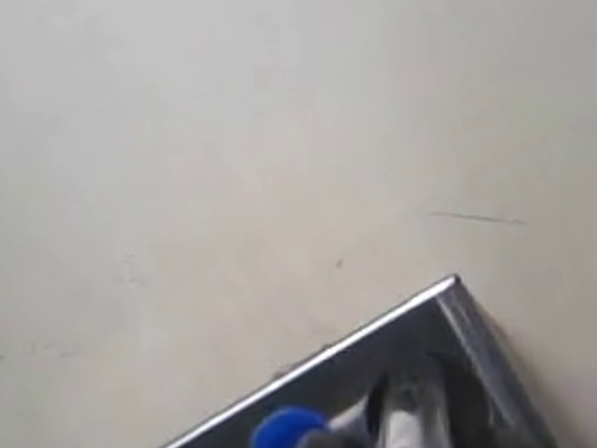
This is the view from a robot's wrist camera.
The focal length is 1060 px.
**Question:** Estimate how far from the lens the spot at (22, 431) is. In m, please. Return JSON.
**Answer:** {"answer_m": 0.283}

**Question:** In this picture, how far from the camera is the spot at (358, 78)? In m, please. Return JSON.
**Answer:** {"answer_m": 0.280}

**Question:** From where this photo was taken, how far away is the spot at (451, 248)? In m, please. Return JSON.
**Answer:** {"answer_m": 0.266}

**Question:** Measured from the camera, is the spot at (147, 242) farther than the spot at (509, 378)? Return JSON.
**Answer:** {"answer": true}

